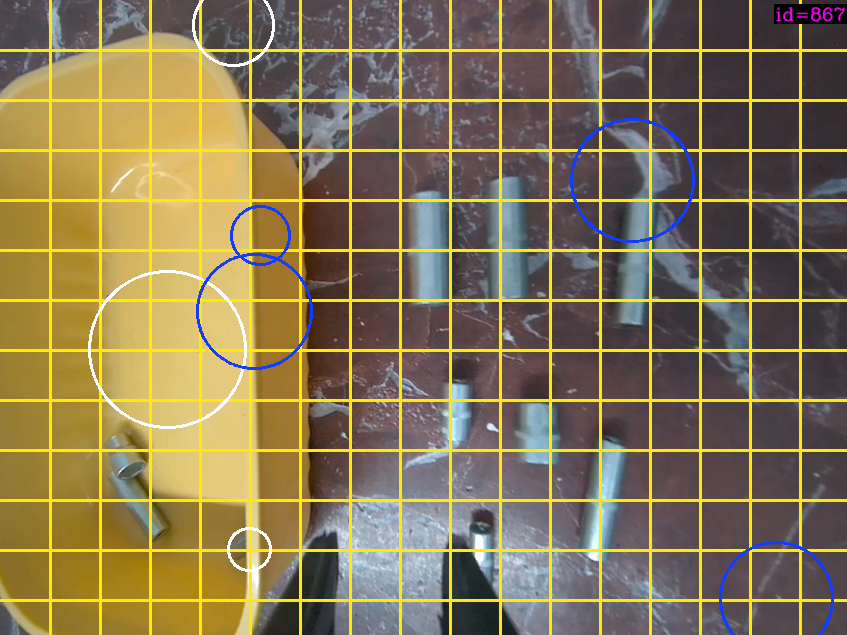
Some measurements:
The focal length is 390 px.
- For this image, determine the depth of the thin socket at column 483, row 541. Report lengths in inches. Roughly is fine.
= 7
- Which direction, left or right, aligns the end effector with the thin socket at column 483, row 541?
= right
